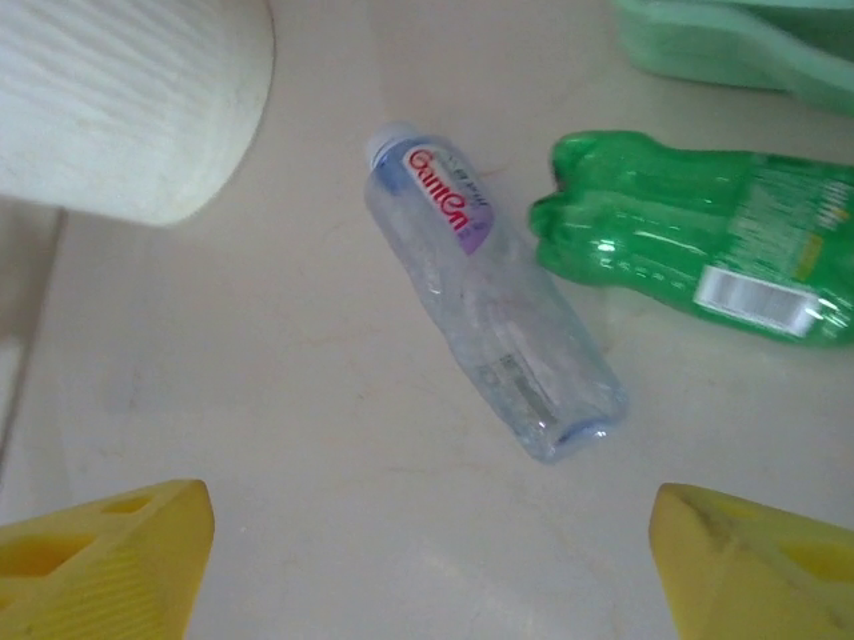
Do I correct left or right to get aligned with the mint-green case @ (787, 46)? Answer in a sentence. The mint-green case @ (787, 46) lies to the gripper's right.
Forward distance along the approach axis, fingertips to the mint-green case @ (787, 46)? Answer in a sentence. Along the tool axis, the mint-green case @ (787, 46) sits beyond the tool tip by 12 centimetres.
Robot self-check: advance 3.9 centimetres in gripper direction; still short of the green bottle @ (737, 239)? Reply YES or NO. YES.
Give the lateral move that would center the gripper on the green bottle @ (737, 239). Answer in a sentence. The off-center distance of the green bottle @ (737, 239) from the gripper centerline is 9 centimetres to the right.
